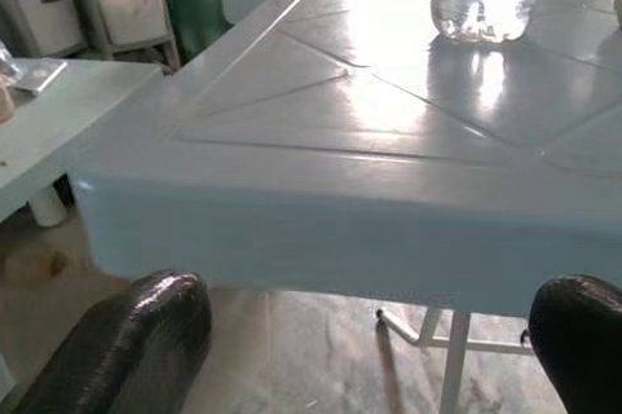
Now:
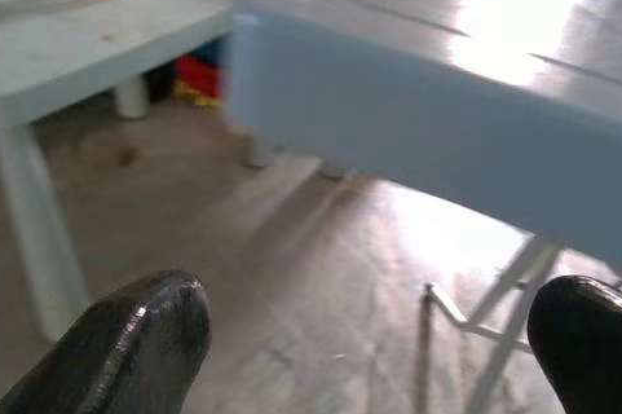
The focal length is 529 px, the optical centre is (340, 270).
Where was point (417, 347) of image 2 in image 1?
[383, 373]
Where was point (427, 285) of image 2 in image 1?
[378, 311]
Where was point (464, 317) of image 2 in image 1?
[417, 334]
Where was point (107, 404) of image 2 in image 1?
on the gripper
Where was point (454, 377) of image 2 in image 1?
[425, 392]
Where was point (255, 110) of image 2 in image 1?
[114, 257]
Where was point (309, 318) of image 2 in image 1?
[273, 376]
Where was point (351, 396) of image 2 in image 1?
out of view
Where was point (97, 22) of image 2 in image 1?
out of view
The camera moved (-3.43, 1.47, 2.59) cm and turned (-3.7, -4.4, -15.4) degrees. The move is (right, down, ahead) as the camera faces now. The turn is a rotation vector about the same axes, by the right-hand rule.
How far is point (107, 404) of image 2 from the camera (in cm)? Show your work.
Same point in image 1: it moves with the camera, so can't triangulate
Depth by eye: about 6.1 cm
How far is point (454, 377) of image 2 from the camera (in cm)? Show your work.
Same point in image 1: (425, 392)
Lens distortion: small
Without the rotation = (425, 392) rotated by (3.7, 4.4, 15.4) degrees = (434, 382)
Disparity in x = 434 - 454 = -20 px
Pixels from centre = 434 - 340 = 94 px
Depth = (focal length * move right - pixels from centre * move ahead) / disparity = (529 * (-3.43) - 94 * 2.59) / (-20) = (-1814.47 - 243.46) / (-20) = -2057.93 / (-20) = 102.9 cm
